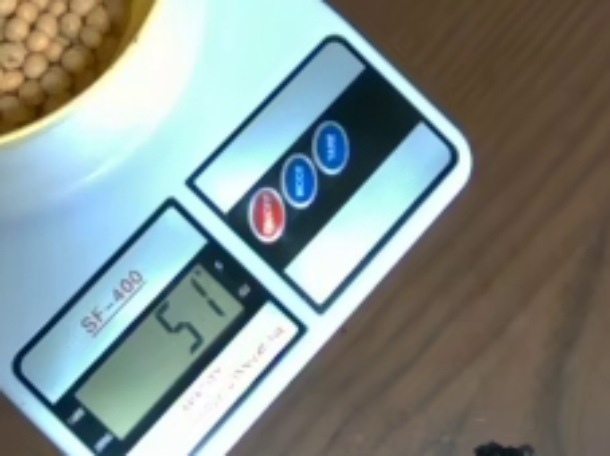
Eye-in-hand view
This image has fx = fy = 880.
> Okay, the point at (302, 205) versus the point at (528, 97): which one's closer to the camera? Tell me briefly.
The point at (302, 205) is in front.
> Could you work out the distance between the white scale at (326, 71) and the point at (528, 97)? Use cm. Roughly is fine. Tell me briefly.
About 7 cm.
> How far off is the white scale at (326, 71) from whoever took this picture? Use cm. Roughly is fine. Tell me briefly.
It's roughly 27 cm from the lens.
